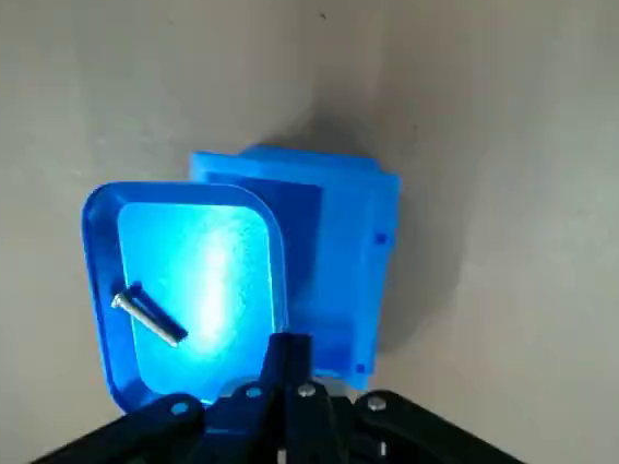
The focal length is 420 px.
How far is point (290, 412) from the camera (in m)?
0.10
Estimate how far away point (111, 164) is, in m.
0.32
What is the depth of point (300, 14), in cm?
26.6
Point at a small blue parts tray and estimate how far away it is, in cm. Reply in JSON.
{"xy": [201, 269], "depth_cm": 19.0}
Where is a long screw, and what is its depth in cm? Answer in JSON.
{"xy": [149, 320], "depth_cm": 19.9}
